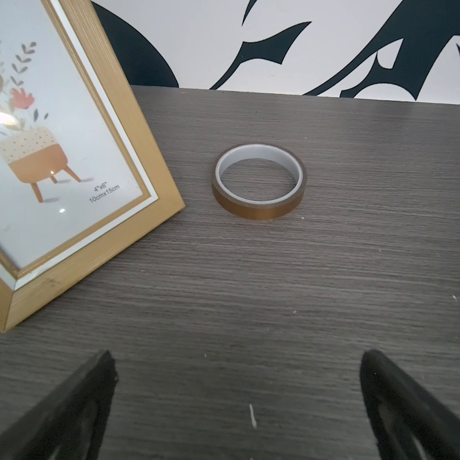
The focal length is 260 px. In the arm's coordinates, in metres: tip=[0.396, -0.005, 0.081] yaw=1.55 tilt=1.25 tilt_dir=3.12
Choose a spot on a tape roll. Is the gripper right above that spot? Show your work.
Tape roll: at (253, 209)
Spot straight below the gripper: (231, 406)
Gap right in the image ≈ 0.017 m
Gap up in the image ≈ 0.129 m
Image right, in the arm's axes = (cos(yaw), sin(yaw)) = (cos(1.55), sin(1.55)) = (0.021, 1.000)
Image up, in the arm's axes = (-sin(yaw), cos(yaw)) = (-1.000, 0.021)
Move = gap right × image right + gap up × image up = 0.017 × (0.021, 1.000) + 0.129 × (-1.000, 0.021) = (-0.129, 0.020) m
Goal = tip + move = (0.396, -0.005) + (-0.129, 0.020) = (0.267, 0.015) m
Length of the move = √((-0.129)² + 0.020²) = 0.131 m
Lined up (within 0.02 m)? 0.131 ≥ 0.02, so no
